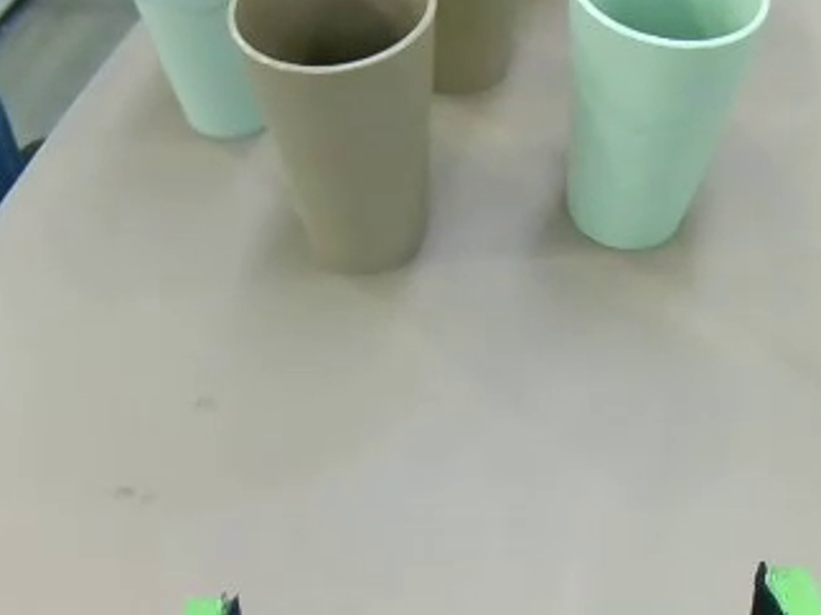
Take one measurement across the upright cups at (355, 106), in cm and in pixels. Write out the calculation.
Physical span ≈ 8.0 cm
Edge pixels: (263, 101), (428, 110)
Span in the image = √((428 − 263)² + (110 − 101)²) = 165 px
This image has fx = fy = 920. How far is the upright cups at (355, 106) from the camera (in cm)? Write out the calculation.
Depth = focal length × physical span / span in the image = 920 × 8.0 / 165 = 44.6 cm
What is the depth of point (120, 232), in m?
0.53
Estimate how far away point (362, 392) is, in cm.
48.3
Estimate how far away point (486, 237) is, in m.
0.55
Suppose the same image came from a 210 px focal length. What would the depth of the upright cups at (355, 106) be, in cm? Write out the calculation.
Depth = focal length × physical span / span in the image = 210 × 8.0 / 165 = 10.2 cm
